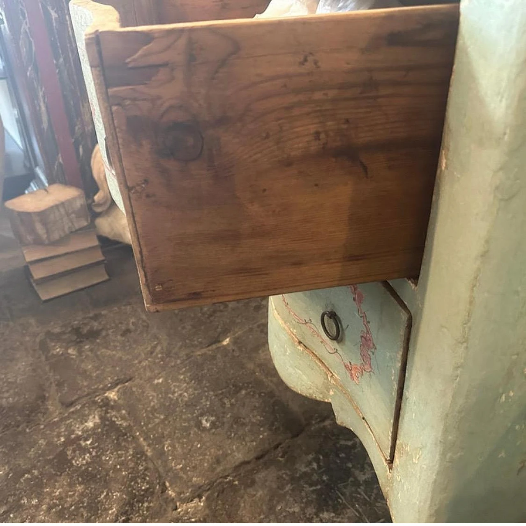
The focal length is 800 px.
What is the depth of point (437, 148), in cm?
80.2
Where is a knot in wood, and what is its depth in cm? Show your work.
Pixel: (179, 141)
Edge pixels: (156, 140), (202, 143)
Size in pixels = sqrt((202 - 156)^2 + (143 - 140)^2) = 46 px
Physical size: about 4.4 cm
Distance = focal length * physical size / size in pixels = 800 * 4.4 / 46 = 76.5 cm
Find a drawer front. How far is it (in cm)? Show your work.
Pixel: (356, 345)
Edge pixels: (321, 290), (394, 443)
Size in pixels = sqrt((394 - 321)^2 + (443 - 290)^2) = 170 px
Physical size: about 21.6 cm
Distance = focal length * physical size / size in pixels = 800 * 21.6 / 170 = 101.6 cm
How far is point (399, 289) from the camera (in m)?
0.913
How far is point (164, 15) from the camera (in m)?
1.114
